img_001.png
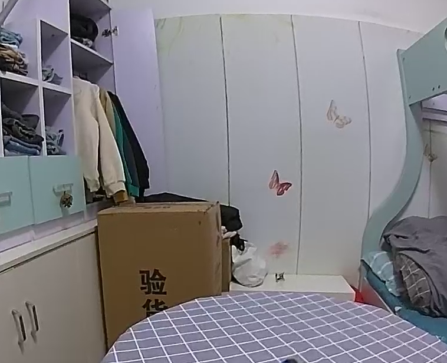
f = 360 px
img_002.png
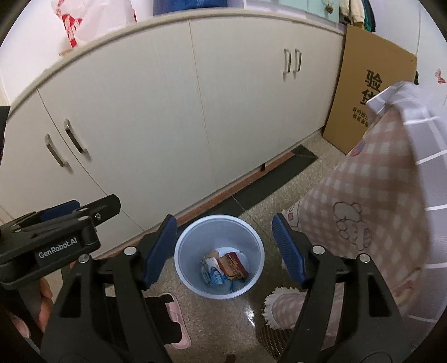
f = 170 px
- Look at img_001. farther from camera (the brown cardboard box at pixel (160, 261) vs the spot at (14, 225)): The brown cardboard box at pixel (160, 261)
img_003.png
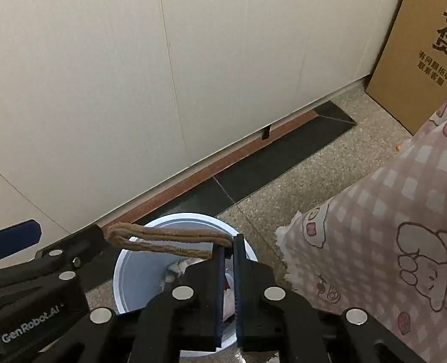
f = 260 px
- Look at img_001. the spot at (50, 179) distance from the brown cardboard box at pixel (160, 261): 0.51 m
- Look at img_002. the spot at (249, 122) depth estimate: 0.63 m
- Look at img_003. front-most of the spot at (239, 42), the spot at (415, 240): The spot at (415, 240)
